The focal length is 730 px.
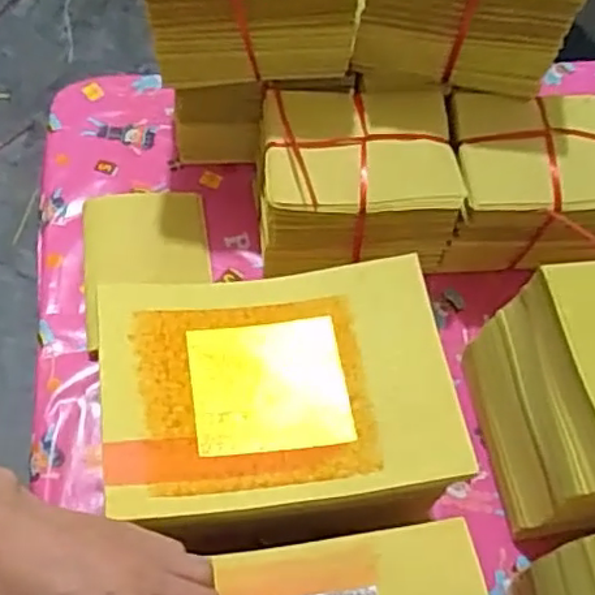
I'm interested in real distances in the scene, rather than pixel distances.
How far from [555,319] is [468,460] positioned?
14.2cm

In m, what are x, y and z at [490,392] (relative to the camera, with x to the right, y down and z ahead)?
(0.157, 0.078, 0.612)

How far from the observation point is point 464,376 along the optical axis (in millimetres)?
665

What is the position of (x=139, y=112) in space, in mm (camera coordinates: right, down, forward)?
(-168, -197, 773)

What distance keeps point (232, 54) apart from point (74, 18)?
4.758 feet

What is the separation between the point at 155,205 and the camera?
70.7 centimetres

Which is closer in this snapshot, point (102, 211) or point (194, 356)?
point (194, 356)

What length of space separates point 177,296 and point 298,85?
0.240m

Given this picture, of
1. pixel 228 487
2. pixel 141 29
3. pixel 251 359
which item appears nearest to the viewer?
pixel 228 487

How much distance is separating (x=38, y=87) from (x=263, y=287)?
1416 mm

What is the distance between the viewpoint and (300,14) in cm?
56.5

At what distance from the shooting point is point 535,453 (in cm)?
55.7

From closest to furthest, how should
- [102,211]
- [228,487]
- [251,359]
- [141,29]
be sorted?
[228,487], [251,359], [102,211], [141,29]

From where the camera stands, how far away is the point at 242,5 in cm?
55.4

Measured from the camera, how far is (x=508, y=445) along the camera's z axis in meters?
0.585

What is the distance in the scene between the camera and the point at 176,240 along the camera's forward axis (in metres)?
0.698

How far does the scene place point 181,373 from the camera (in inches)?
18.87

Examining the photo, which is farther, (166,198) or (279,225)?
(166,198)

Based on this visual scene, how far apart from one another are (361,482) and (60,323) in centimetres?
32.9

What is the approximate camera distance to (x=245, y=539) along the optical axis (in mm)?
470

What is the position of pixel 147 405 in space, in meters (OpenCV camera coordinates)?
(-0.096, 0.069, 0.464)

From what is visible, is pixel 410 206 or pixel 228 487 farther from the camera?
pixel 410 206

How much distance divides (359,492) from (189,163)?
1.346 ft
